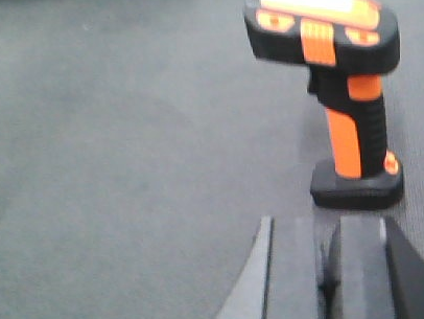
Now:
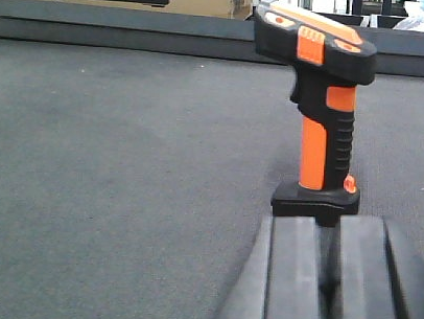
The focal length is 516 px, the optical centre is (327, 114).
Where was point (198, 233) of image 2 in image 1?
[244, 246]
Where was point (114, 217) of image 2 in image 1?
[156, 237]
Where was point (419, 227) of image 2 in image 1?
out of view
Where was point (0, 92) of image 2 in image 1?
[10, 79]
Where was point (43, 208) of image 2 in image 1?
[86, 239]
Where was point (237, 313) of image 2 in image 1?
on the gripper
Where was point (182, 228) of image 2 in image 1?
[226, 241]
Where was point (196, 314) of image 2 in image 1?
out of view
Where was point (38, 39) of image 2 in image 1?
out of view
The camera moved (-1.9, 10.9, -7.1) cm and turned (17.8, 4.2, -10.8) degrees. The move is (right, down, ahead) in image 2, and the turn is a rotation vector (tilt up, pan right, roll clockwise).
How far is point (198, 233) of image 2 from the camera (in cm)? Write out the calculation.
Match in image 1: (244, 246)
Lens distortion: small
Without the rotation = (244, 246) rotated by (-17.8, -4.2, 10.8) degrees = (146, 415)
Shift in y = 415 - 233 = 182 px
Pixels from centre = 415 - 114 = 301 px
Depth = (focal length * move down - pixels from centre * move ahead) / shift = (516 * 10.9 - 301 * (-7.1)) / 182 = (5624.4 - (-2137.1)) / 182 = 7761.5 / 182 = 42.6 cm
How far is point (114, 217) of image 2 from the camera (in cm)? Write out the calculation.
Match in image 1: (156, 237)
Lens distortion: small
Without the rotation = (156, 237) rotated by (-17.8, -4.2, 10.8) degrees = (48, 386)
Shift in y = 386 - 217 = 169 px
Pixels from centre = 386 - 114 = 272 px
Depth = (focal length * move down - pixels from centre * move ahead) / shift = (516 * 10.9 - 272 * (-7.1)) / 169 = (5624.4 - (-1931.2)) / 169 = 7555.6 / 169 = 44.7 cm
